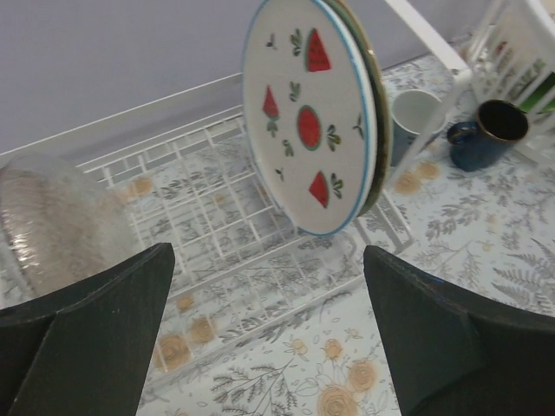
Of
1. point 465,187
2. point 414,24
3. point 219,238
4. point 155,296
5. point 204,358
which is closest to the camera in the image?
point 155,296

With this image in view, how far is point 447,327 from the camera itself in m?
0.079

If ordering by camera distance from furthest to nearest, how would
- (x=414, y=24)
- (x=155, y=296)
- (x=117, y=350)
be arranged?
(x=414, y=24) → (x=155, y=296) → (x=117, y=350)

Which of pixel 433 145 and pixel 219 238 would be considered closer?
pixel 219 238

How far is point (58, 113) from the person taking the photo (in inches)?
15.06

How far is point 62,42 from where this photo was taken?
0.322 metres

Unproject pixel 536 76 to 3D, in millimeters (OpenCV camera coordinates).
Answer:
(313, -159, 397)

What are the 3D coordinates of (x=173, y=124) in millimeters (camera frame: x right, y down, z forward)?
(-136, -122, 478)

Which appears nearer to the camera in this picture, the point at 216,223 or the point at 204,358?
the point at 204,358

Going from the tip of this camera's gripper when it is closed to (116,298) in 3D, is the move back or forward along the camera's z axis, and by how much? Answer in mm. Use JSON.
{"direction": "back", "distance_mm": 53}

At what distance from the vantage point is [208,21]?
1.222ft

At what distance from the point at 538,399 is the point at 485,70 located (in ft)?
1.826

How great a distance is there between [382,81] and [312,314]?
0.861ft

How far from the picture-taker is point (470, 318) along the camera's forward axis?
72mm

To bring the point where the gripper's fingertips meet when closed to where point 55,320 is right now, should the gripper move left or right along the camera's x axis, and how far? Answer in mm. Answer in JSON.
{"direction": "left", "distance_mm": 43}

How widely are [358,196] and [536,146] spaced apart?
36.7 cm

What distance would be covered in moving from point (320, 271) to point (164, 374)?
0.204m

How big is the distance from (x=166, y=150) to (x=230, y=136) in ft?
0.294

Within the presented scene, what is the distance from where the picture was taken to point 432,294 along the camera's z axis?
0.294 ft

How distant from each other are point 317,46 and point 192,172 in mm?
260

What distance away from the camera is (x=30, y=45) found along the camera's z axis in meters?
0.311

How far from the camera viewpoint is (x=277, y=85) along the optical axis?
12.65 inches

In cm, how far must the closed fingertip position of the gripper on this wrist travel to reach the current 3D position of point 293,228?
27.9

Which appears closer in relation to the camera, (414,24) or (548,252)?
(414,24)

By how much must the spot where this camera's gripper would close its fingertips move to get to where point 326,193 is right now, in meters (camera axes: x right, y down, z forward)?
(0.050, -0.033, 0.150)

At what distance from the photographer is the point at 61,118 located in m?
0.388

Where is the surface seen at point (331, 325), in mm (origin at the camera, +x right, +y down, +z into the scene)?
(68, 127, 378)
